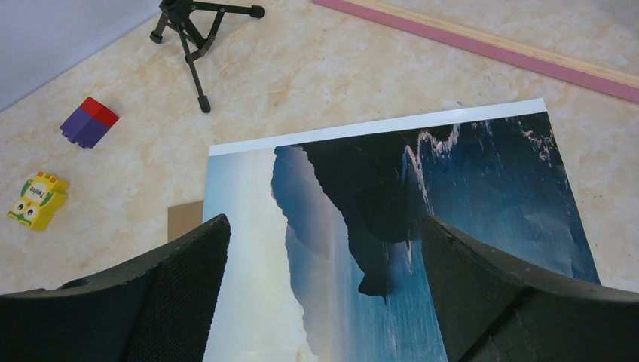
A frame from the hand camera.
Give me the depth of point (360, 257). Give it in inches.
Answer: about 13.3 inches
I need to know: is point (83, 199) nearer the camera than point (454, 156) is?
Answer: no
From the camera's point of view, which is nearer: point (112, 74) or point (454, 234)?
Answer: point (454, 234)
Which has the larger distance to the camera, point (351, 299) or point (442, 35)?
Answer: point (442, 35)
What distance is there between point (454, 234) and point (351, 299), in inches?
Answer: about 9.2 inches
